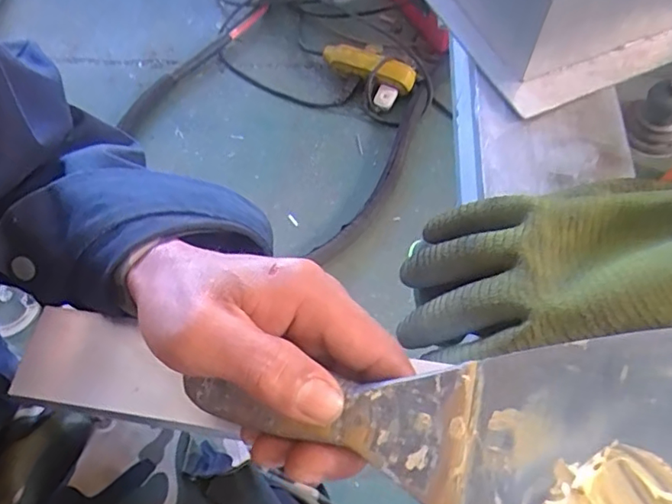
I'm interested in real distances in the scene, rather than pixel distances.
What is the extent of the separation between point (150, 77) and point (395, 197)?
51.2 cm

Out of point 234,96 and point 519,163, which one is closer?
point 519,163

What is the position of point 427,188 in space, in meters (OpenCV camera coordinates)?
(0.135, -0.094, 0.823)

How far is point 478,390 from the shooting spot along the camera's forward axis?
202 mm

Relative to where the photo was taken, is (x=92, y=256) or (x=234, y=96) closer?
(x=92, y=256)

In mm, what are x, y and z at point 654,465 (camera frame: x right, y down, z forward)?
(100, 67, 175)

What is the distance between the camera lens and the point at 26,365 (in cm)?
29.1

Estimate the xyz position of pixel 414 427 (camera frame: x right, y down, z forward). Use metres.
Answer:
(0.029, 0.066, 0.209)

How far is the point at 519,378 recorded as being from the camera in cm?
19.7

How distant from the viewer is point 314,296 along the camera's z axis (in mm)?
226

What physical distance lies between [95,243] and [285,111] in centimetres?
70.7

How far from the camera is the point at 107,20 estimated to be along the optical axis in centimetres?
110.7

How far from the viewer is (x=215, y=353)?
8.28 inches

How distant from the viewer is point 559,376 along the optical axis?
19.0 cm

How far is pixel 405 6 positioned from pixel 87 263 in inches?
33.89

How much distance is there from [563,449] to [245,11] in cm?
103.3

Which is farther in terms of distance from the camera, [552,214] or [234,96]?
[234,96]

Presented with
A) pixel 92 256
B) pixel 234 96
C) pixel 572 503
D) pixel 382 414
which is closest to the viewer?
pixel 572 503

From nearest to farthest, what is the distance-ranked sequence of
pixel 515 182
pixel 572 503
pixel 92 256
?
pixel 572 503 → pixel 92 256 → pixel 515 182

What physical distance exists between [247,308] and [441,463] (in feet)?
0.309

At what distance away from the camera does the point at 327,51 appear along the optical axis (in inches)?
37.49

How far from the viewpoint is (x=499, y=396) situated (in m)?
0.199

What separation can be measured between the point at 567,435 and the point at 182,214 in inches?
8.10
